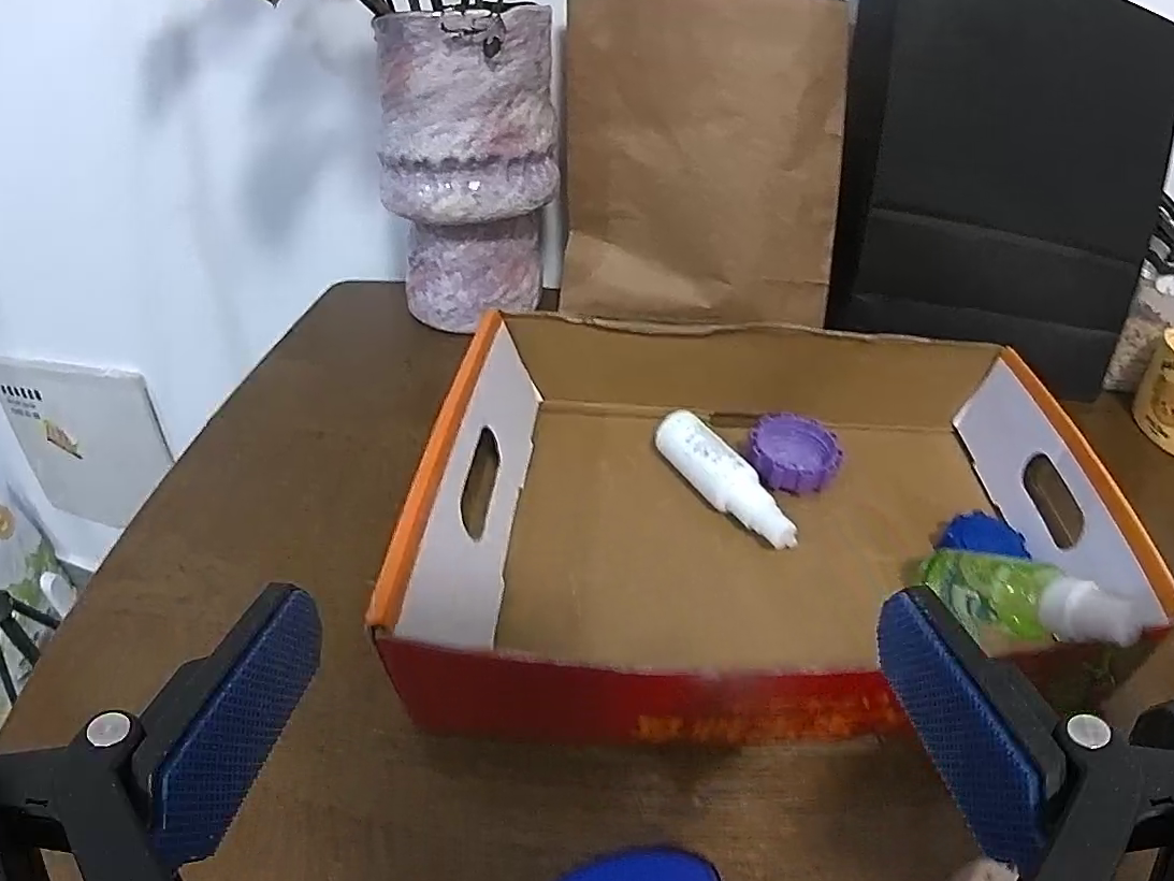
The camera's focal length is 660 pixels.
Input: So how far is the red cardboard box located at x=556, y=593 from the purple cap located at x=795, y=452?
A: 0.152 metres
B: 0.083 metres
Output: A
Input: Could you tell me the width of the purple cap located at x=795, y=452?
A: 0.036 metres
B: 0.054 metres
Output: B
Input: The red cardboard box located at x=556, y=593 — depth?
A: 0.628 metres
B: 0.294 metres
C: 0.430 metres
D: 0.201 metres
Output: B
